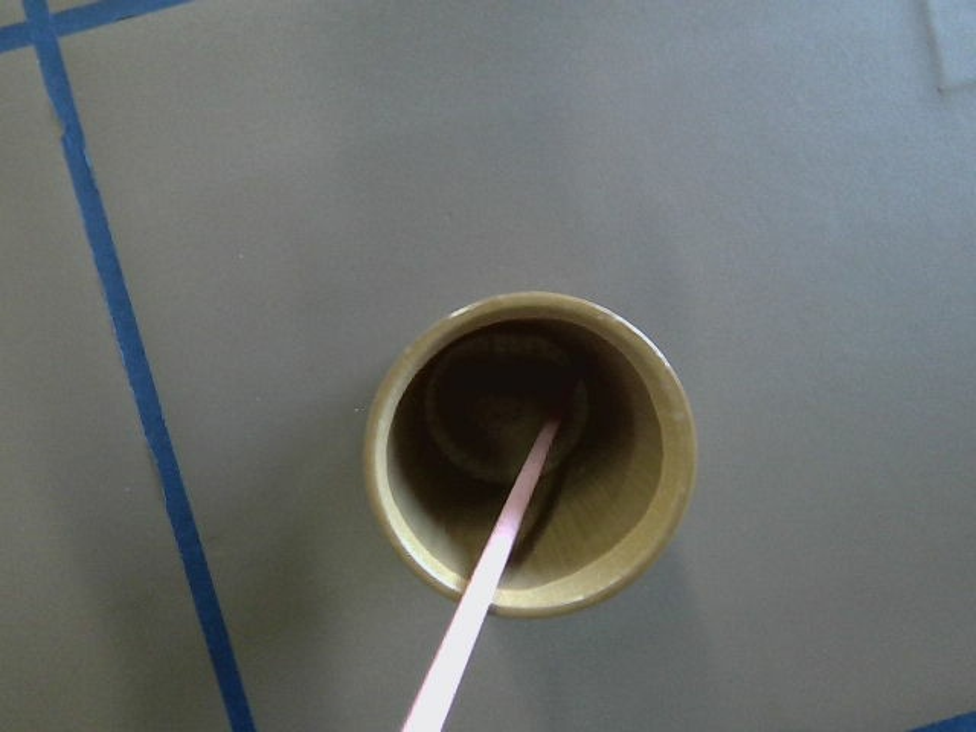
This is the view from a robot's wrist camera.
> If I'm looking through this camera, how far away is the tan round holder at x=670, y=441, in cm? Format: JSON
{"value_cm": 18.3}
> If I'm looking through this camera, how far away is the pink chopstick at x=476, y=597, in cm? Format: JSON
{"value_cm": 17.6}
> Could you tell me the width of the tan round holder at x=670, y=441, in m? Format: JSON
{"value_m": 0.084}
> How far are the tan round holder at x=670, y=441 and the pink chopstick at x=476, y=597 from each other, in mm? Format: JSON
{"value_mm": 63}
